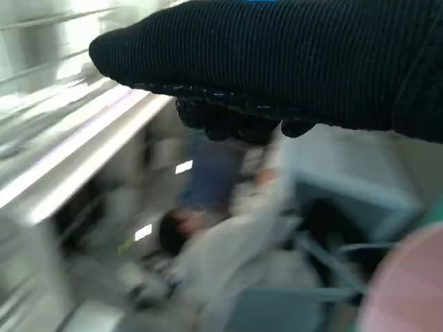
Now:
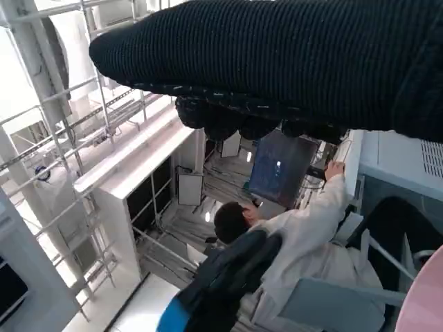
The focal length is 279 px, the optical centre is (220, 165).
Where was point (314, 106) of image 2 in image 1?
on the gripper
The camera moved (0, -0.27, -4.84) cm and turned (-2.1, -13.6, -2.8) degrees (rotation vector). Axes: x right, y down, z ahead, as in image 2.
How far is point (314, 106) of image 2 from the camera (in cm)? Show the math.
In image 1: it moves with the camera, so can't triangulate
Estimated depth ~ 6.4 cm
